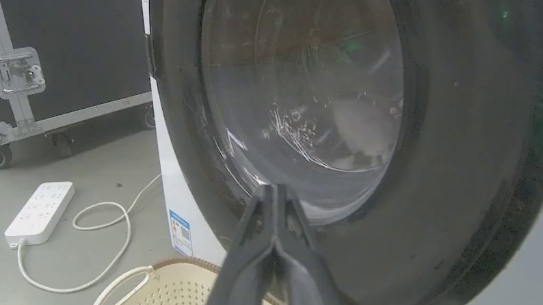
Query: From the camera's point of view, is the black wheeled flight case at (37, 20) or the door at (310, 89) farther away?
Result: The black wheeled flight case, I'd say.
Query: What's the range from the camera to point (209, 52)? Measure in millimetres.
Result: Approximately 458mm.
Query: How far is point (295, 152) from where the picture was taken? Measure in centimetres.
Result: Looks like 46.7cm.
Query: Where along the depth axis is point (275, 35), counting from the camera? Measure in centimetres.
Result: Roughly 42.9cm from the viewpoint.
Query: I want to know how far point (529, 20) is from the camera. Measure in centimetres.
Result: Somewhere near 20.4cm.
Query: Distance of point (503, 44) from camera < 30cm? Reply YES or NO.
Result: YES
